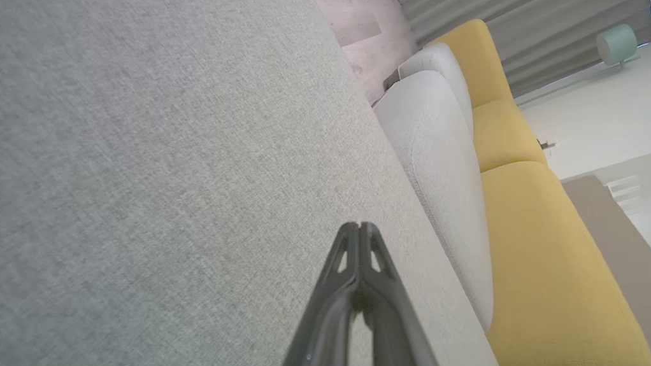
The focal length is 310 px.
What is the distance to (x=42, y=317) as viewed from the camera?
0.323 ft

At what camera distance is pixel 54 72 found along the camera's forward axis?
0.414ft

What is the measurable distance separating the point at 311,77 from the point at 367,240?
0.222m

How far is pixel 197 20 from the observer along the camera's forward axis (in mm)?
197

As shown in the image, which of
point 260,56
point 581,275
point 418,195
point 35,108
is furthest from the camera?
point 581,275

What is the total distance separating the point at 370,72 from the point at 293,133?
1.549m

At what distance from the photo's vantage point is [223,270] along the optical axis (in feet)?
0.486

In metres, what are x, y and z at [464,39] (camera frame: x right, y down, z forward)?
(1.155, -1.205, 2.581)

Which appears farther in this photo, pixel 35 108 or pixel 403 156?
pixel 403 156

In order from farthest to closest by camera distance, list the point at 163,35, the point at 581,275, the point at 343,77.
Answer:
the point at 581,275 → the point at 343,77 → the point at 163,35

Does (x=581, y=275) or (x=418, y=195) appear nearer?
(x=418, y=195)

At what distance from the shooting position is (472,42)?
2552 millimetres

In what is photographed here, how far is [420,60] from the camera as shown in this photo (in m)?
1.718

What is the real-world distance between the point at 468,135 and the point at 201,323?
1404 mm

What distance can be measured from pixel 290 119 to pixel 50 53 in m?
0.130

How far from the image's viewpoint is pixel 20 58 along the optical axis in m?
0.119

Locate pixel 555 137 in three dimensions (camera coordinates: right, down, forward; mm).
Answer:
(1637, -332, 2083)

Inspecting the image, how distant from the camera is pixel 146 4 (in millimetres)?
173

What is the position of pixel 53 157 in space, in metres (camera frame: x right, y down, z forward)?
(-0.095, -0.009, 0.116)

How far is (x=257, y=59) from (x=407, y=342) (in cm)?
21.6

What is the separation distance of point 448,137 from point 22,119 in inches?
35.53

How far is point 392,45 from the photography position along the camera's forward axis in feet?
7.547

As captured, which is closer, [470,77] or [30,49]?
[30,49]
